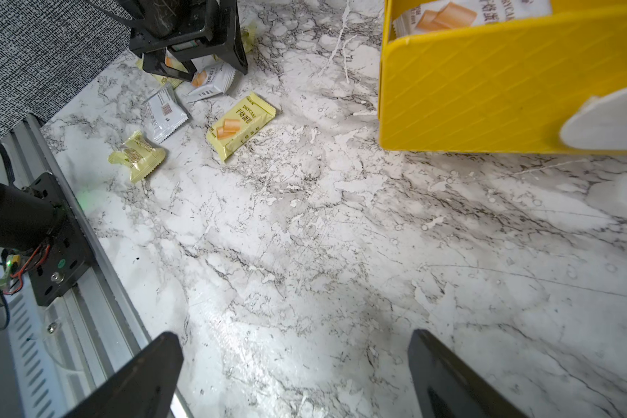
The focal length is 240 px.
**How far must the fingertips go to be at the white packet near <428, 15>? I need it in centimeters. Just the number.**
20.7

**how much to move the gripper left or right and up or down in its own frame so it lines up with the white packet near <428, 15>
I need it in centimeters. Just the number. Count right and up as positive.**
9.0, 12.4

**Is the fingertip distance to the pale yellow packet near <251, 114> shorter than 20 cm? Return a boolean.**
False

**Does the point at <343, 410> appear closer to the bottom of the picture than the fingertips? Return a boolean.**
True

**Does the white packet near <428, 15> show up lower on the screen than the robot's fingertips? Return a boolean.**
False

